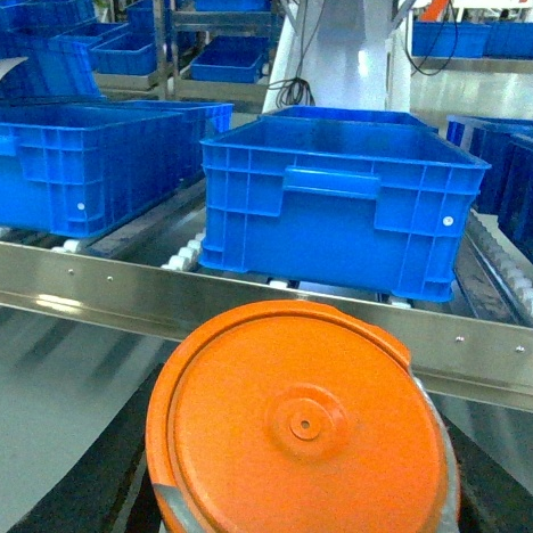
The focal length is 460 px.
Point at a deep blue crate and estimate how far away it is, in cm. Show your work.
Position in the image: (360, 205)
Opposite edges: (207, 181), (465, 220)
Apparent span = sqrt((465 - 207)**2 + (220 - 181)**2) = 261 px
Actual span ~ 30.7 cm
Depth = focal length * actual span / apparent span = 460 * 30.7 / 261 = 54.1 cm
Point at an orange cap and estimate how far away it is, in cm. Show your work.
Position in the image: (292, 421)
Opposite edges: (148, 416), (434, 416)
Apparent span = 434 - 148 = 286 px
Actual span ~ 4.2 cm
Depth = focal length * actual span / apparent span = 460 * 4.2 / 286 = 6.8 cm
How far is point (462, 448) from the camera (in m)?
0.067
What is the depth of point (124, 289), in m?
0.607
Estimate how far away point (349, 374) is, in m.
0.069
